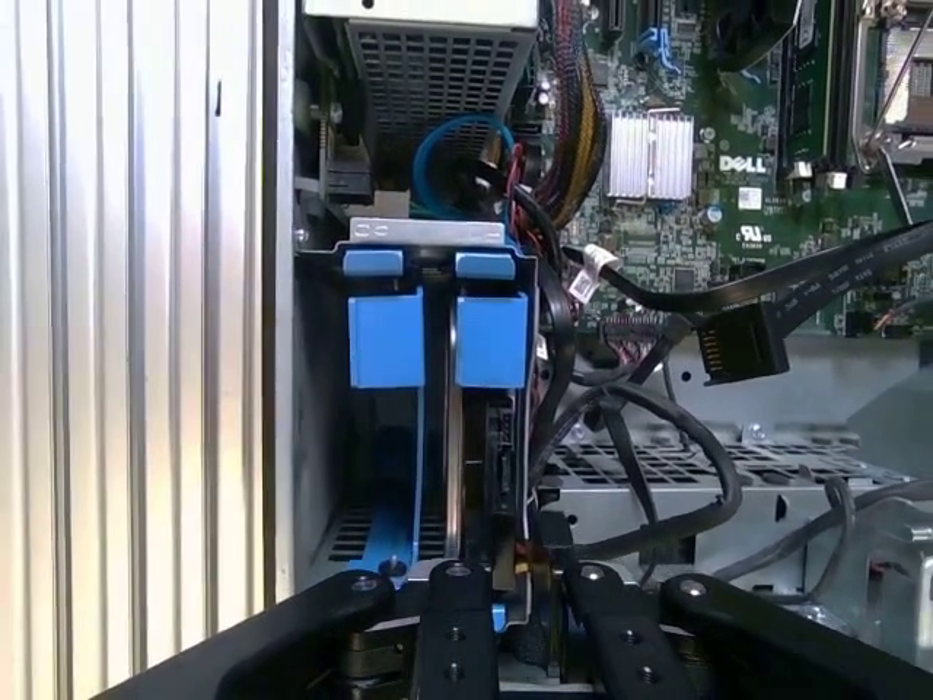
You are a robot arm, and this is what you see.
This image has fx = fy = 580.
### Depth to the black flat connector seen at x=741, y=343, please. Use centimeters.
10.9cm

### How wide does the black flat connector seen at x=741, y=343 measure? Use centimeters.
1.5cm

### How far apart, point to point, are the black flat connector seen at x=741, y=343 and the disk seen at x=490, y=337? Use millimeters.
72mm

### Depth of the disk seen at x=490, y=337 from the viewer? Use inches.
6.5in

